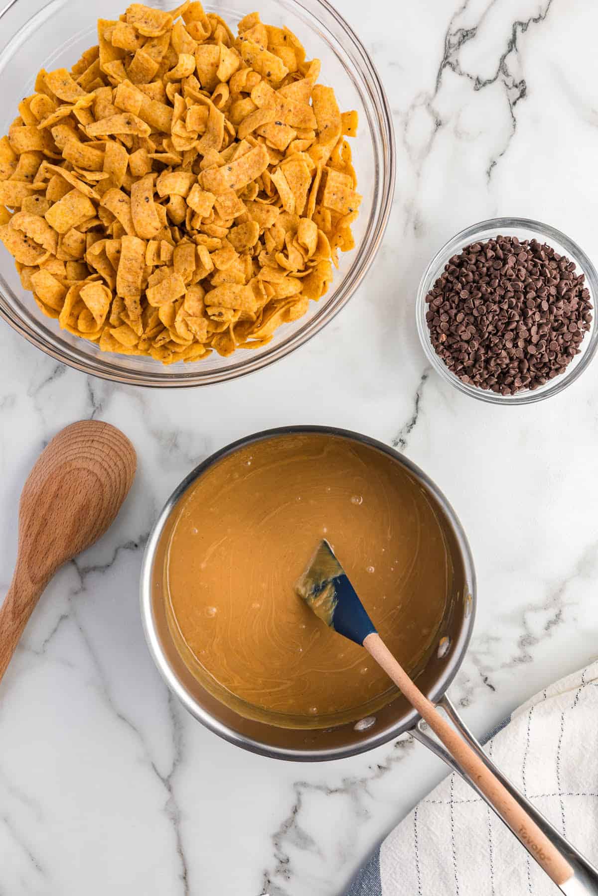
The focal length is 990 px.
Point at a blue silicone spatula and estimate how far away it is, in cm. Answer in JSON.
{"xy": [363, 631], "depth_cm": 52.5}
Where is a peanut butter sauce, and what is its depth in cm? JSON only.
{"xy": [266, 565], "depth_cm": 56.5}
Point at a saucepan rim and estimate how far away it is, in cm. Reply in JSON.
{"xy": [226, 728], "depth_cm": 54.2}
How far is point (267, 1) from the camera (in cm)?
56.0
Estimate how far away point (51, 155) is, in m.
0.50
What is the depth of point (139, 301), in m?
0.50
